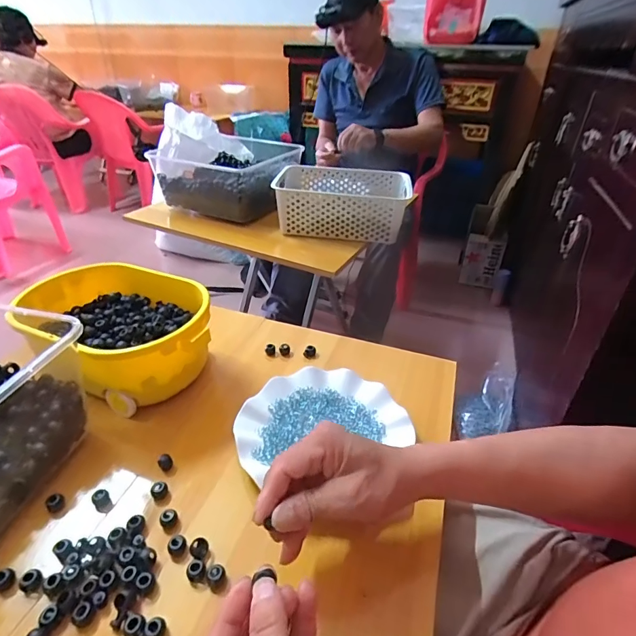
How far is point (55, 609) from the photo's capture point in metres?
0.315

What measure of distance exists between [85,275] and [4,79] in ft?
7.027

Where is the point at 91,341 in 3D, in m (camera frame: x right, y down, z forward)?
(-0.274, 0.028, 0.493)

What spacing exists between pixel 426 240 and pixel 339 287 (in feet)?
1.930

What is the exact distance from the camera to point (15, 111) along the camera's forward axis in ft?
6.804

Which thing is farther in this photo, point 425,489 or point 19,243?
point 19,243

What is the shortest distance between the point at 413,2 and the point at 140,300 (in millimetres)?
1944

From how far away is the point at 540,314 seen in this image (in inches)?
51.69

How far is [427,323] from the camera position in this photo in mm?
1596

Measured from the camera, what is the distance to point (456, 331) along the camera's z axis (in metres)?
1.588

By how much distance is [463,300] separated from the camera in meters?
1.663

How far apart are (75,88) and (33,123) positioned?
290 mm

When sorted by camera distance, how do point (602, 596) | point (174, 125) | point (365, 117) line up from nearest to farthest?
point (602, 596), point (365, 117), point (174, 125)

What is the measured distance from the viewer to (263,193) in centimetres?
96.2

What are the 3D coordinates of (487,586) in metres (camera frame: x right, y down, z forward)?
(0.163, 0.258, 0.396)

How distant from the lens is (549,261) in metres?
1.218

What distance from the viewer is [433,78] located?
1508 mm

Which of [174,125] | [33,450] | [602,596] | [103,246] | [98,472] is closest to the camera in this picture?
[602,596]

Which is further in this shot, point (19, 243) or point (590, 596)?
point (19, 243)

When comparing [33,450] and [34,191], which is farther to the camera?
[34,191]

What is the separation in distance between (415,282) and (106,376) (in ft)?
4.545

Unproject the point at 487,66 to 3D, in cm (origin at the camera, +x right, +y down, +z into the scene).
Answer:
(66.5, -98.8, 155.7)

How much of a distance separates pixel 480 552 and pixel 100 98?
2.616 metres
